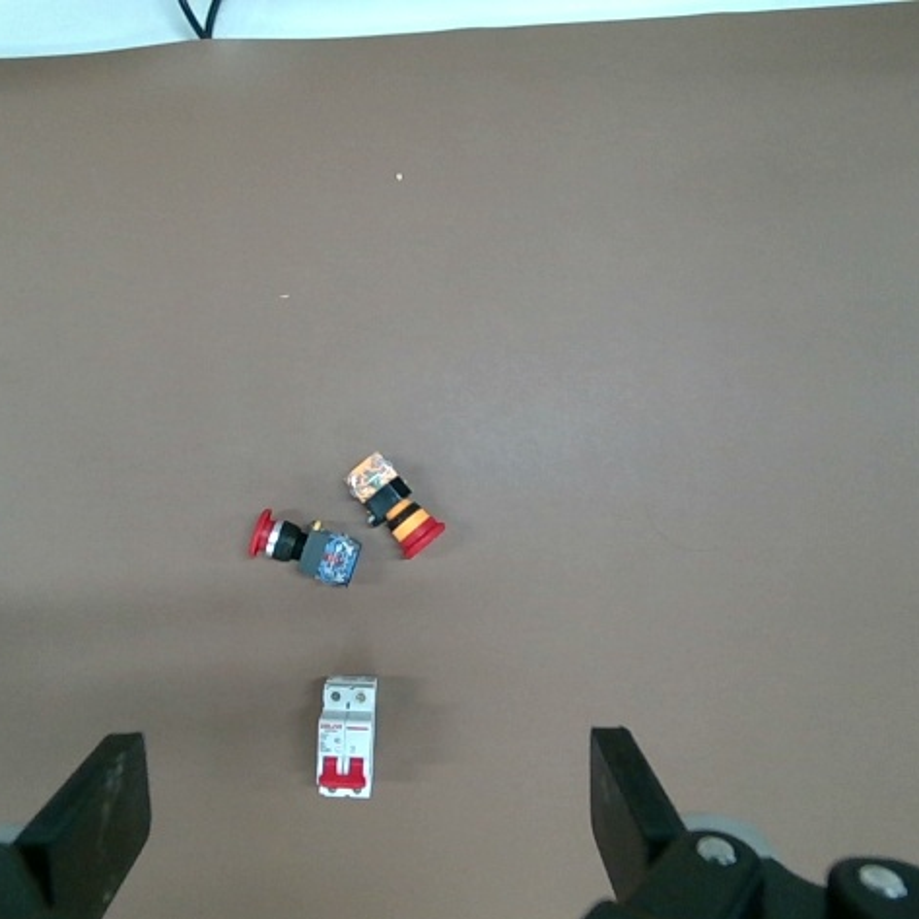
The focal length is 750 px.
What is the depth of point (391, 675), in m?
0.566
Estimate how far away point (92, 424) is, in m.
0.572
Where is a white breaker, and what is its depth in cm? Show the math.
Location: (348, 735)
Edges: (343, 796), (349, 676)
Apparent span = √((349 - 343)² + (796 - 676)²) = 120 px
Physical span ≈ 7.9 cm
Distance = focal length · physical span / apparent span = 750 · 7.9 / 120 = 49.4 cm
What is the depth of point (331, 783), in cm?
49.5
